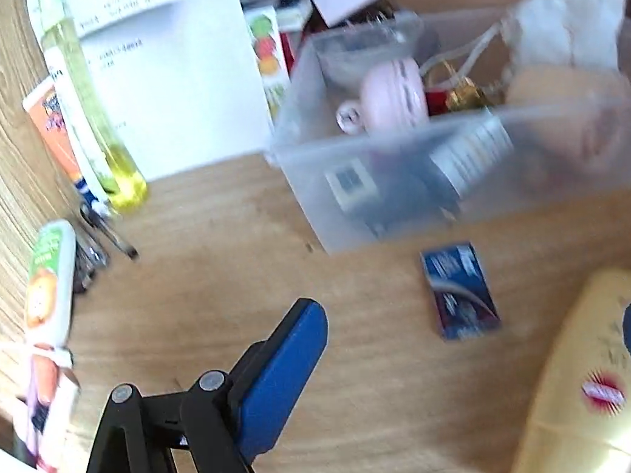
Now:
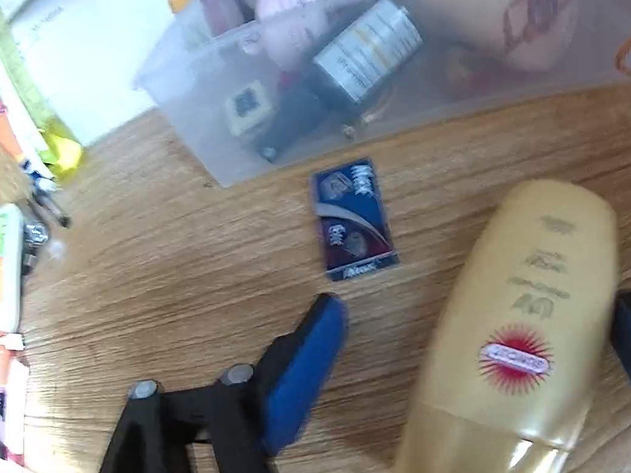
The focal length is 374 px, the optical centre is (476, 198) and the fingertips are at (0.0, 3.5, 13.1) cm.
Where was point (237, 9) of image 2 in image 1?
[319, 78]
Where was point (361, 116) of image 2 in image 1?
[458, 205]
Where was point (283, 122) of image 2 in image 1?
[391, 203]
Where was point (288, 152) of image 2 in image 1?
[394, 229]
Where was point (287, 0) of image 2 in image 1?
[395, 94]
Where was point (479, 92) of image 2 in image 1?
[552, 190]
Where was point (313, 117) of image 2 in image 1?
[419, 202]
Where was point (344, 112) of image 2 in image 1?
[447, 201]
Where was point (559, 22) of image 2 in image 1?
[617, 134]
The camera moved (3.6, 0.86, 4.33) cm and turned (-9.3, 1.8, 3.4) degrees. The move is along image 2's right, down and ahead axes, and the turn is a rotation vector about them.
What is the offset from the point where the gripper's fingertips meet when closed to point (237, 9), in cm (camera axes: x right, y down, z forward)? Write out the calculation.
In image 1: (319, 78)
Lens distortion: too large to triangulate
Depth ≈ 20.5 cm
Right of the camera ≈ -17.5 cm
Down from the camera ≈ -13.8 cm
From the fingertips = (right, down, depth) - fingertips = (-17.5, -13.8, 20.5) - (0.0, 3.5, 13.1) = (-17.5, -17.3, 7.4) cm
Would the fingertips close on that exact spot? no
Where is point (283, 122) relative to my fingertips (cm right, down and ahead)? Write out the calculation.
In image 1: (391, 203)
Lens distortion: too large to triangulate
Depth ≈ 13.9 cm
Right of the camera ≈ -8.1 cm
Down from the camera ≈ -3.2 cm
From the fingertips = (right, down, depth) - fingertips = (-8.1, -3.2, 13.9) - (0.0, 3.5, 13.1) = (-8.1, -6.7, 0.8) cm
Would the fingertips close on that exact spot? no
